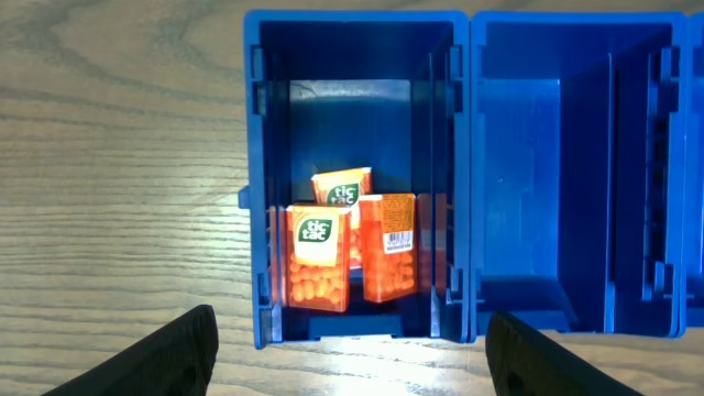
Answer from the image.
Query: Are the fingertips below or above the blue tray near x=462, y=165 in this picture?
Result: below
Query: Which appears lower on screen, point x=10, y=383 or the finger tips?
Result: point x=10, y=383
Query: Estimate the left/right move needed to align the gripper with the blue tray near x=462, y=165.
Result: 4.7 centimeters to the right
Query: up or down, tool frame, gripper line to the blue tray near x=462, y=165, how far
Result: 1.7 centimeters up
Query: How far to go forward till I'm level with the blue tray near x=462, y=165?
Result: 8.2 centimeters
